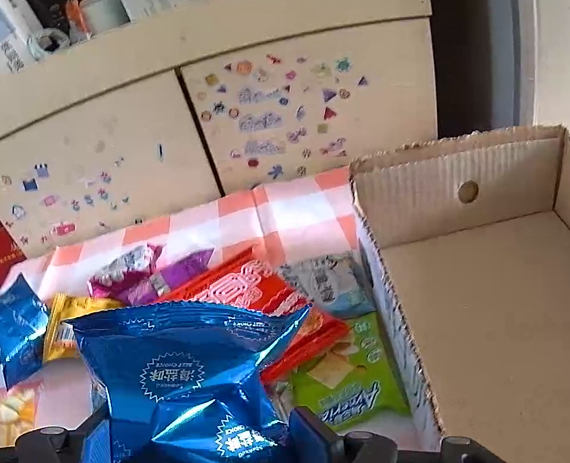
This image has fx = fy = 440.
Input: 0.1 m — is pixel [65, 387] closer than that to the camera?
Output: No.
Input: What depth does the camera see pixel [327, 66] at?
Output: The depth is 0.426 m.
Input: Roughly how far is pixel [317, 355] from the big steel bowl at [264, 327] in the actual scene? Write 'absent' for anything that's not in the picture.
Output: absent
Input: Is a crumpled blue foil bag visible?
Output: Yes.
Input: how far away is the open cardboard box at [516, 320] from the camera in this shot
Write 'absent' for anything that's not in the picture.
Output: Somewhere near 0.270 m.
